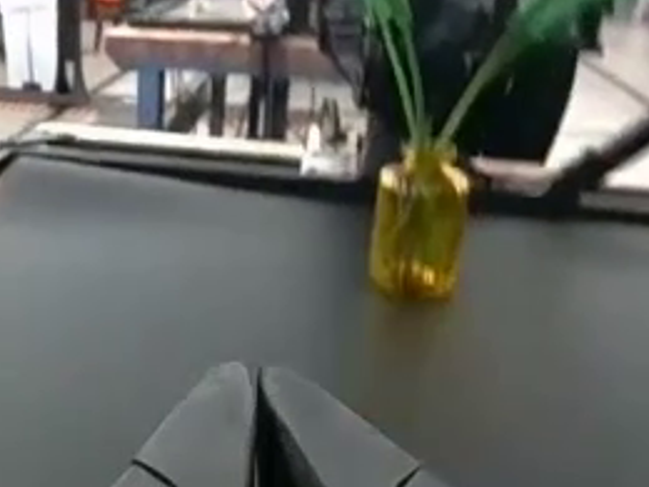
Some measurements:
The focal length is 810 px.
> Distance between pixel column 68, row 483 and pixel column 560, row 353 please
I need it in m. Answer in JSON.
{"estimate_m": 0.302}
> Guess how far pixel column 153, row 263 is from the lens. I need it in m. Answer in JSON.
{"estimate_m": 0.573}
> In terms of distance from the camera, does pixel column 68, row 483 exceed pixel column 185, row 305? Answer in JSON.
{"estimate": false}
